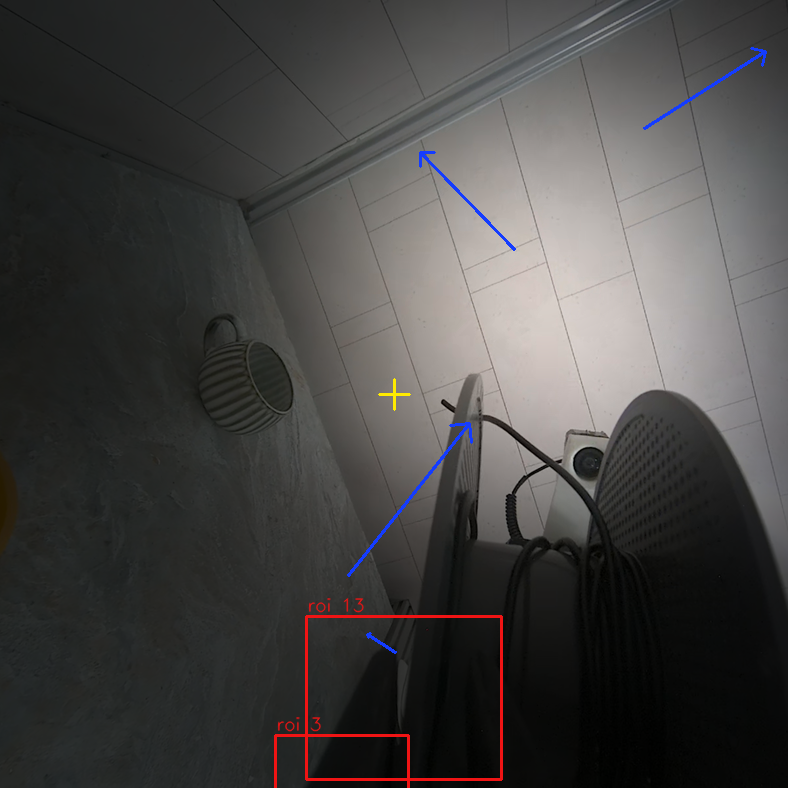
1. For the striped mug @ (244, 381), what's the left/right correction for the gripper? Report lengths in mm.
left 196 mm
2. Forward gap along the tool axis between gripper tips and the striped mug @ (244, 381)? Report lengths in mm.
approximately 383 mm
